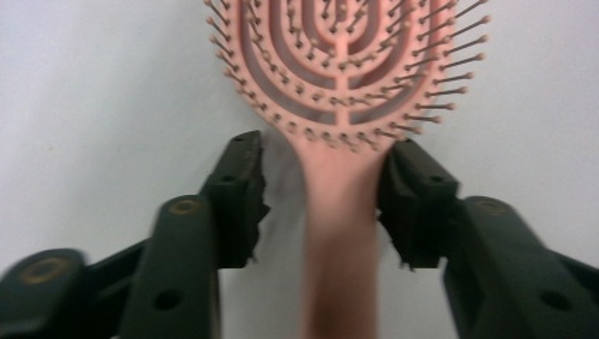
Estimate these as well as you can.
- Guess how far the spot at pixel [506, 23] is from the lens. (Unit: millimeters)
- about 131 millimeters
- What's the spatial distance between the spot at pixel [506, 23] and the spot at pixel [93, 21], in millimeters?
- about 172 millimeters
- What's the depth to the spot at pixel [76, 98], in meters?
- about 0.124 meters
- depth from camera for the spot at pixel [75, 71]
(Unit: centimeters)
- about 12.3 centimeters
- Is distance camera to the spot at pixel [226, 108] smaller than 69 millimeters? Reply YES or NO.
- NO
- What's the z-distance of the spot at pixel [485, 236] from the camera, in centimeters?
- about 6.4 centimeters
